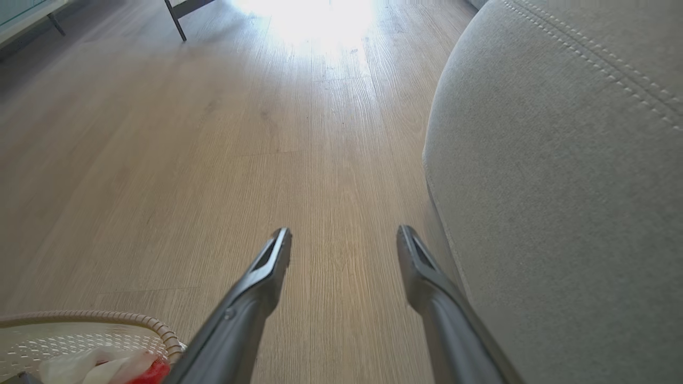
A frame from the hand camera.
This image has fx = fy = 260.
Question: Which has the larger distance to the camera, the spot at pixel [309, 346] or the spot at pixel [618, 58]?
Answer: The spot at pixel [309, 346], I'd say.

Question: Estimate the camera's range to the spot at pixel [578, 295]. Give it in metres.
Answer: The camera is 0.146m from the spot at pixel [578, 295].

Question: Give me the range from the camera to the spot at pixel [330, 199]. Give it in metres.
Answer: The camera is 0.493m from the spot at pixel [330, 199].

